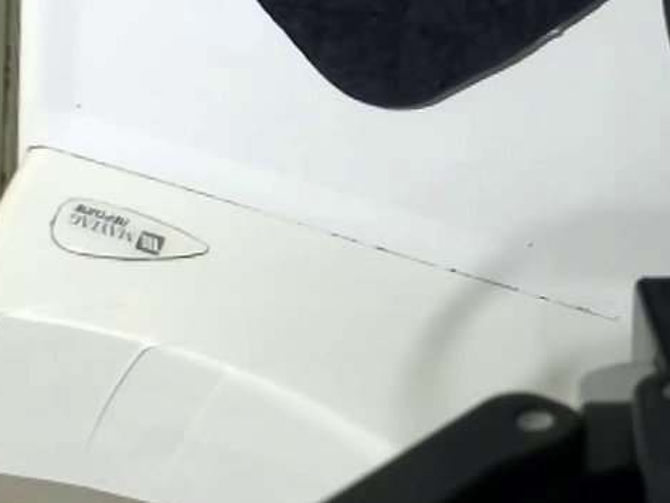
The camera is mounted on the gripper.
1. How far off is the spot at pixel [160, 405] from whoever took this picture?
0.466 m or so.
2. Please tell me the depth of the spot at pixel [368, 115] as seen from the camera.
Approximately 0.436 m.
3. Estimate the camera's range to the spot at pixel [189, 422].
Estimated at 0.469 m.
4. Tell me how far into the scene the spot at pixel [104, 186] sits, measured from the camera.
About 0.479 m.
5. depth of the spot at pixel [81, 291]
About 0.454 m from the camera.
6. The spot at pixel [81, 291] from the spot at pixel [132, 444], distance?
My estimate is 0.078 m.
